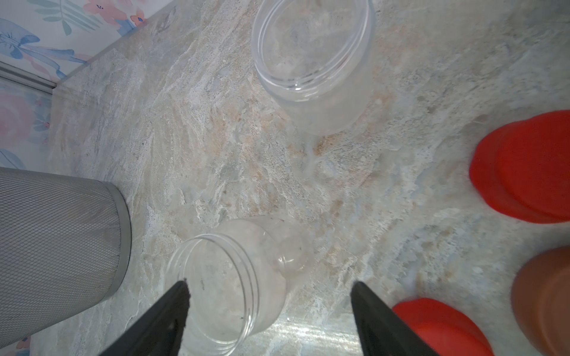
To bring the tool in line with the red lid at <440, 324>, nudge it right.
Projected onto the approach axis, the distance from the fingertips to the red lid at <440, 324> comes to 2 centimetres.
